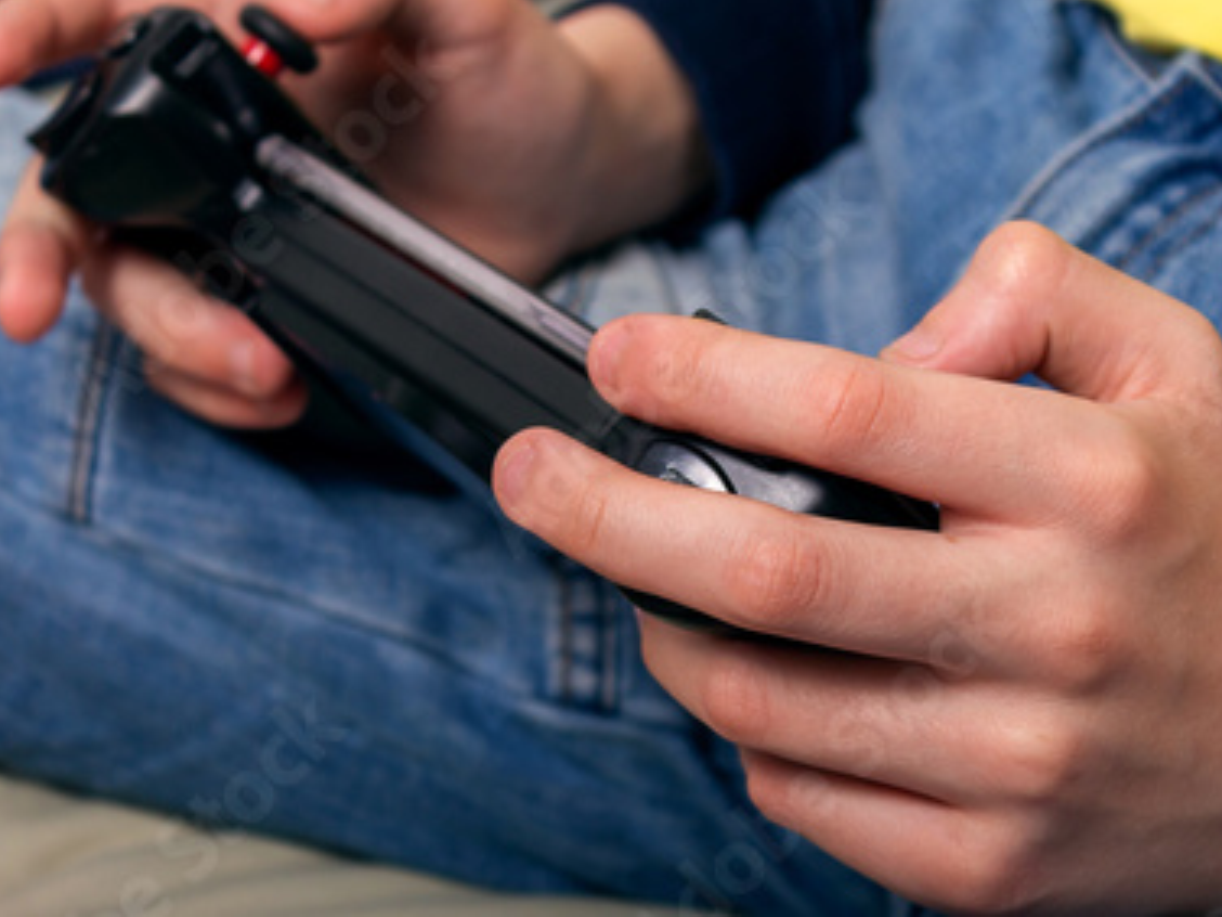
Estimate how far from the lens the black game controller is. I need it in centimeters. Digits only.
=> 30
